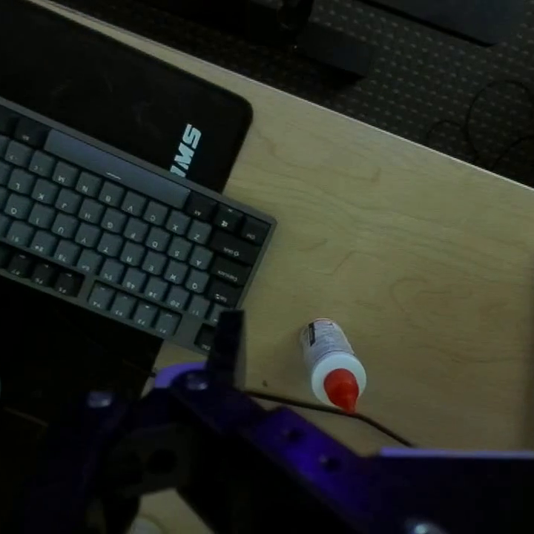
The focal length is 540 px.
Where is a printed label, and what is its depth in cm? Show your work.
Location: (328, 342)
Edge pixels: (302, 348), (344, 333)
Span in pixels = √((344 - 302)² + (348 - 333)²) = 45 px
Real span ≈ 3.7 cm
Distance from the camera = focal length × real span / span in pixels = 540 × 3.7 / 45 = 44.4 cm
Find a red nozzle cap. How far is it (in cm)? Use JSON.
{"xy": [342, 388], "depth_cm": 39.0}
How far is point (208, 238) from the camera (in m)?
0.46
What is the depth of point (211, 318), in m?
0.46
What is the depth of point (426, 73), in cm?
126.0
